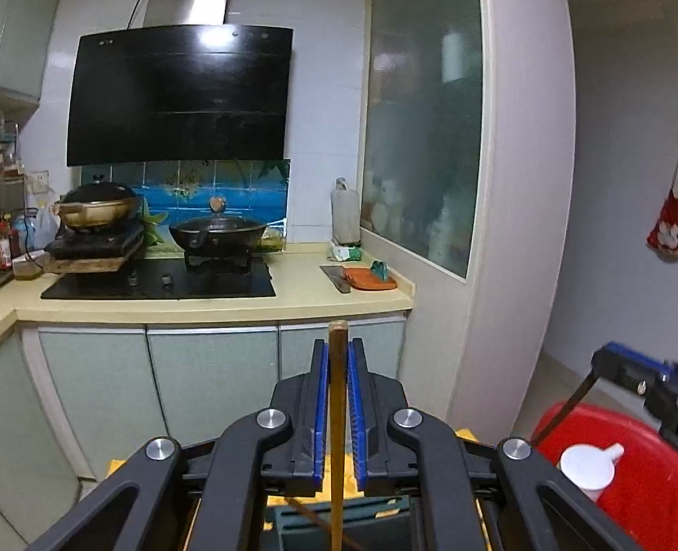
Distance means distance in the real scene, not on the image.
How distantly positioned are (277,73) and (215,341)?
931mm

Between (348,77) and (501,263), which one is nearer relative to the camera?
(501,263)

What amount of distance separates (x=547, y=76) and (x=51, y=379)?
159.8 cm

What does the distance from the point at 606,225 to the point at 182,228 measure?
208.3 cm

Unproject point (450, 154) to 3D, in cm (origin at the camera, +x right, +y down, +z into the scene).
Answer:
(28.0, -30.0, 81.0)

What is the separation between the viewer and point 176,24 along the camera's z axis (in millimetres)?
950

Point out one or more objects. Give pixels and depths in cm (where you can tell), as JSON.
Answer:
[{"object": "grey-green utensil holder", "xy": [311, 543], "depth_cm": 26.0}, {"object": "brown wooden chopstick", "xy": [337, 434]}]

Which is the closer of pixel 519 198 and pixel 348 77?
pixel 519 198

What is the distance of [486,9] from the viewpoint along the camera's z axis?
0.568 meters

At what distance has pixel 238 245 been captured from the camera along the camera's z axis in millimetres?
1051

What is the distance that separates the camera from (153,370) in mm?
857

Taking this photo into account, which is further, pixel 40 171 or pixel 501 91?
pixel 40 171

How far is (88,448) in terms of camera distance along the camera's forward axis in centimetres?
86.3

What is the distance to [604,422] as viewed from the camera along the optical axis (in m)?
0.594

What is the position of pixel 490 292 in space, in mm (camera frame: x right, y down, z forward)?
(349, 42, 760)

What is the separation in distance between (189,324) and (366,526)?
0.726 metres

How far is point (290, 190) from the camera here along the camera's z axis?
4.520 ft

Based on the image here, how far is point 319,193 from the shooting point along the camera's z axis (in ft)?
4.653
